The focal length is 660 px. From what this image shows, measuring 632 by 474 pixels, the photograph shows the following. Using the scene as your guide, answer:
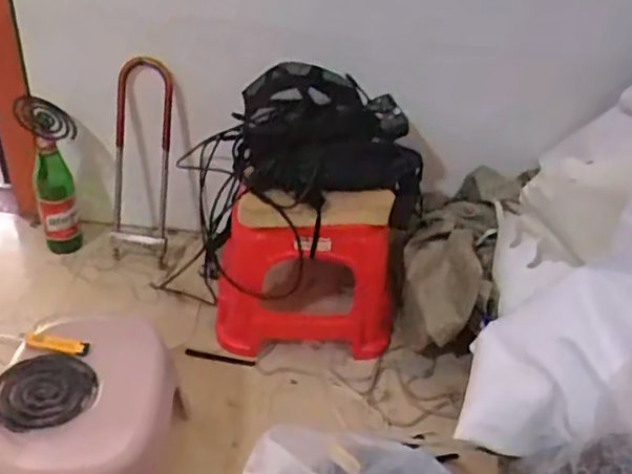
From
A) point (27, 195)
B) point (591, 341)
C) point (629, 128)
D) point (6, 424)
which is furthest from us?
point (27, 195)

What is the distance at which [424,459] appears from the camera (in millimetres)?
852

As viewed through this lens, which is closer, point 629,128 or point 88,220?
point 629,128

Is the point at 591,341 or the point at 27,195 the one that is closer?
the point at 591,341

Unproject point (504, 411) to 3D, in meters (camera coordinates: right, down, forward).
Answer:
(0.284, 0.263, 0.999)

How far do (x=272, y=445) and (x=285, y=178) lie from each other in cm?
55.1

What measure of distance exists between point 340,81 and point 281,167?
18.5cm

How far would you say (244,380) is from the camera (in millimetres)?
1148

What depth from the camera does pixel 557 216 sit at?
1178 millimetres

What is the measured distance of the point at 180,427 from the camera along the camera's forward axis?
1082 mm

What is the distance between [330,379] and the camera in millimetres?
1183

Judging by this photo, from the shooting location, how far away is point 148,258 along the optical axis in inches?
52.49

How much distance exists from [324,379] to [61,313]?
501 millimetres

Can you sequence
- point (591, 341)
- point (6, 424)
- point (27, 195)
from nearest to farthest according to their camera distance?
point (6, 424) → point (591, 341) → point (27, 195)

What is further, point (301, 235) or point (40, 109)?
point (40, 109)

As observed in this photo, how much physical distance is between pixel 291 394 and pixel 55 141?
0.638 meters

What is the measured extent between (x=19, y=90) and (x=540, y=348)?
1048 millimetres

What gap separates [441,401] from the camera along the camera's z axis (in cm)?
112.7

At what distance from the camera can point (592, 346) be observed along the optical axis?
1010 mm

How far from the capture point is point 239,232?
107.0 cm

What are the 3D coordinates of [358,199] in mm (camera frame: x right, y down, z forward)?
(69, -60, 1076)

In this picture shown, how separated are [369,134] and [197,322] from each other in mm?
491

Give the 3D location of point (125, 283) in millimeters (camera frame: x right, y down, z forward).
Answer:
(-377, 92, 1310)
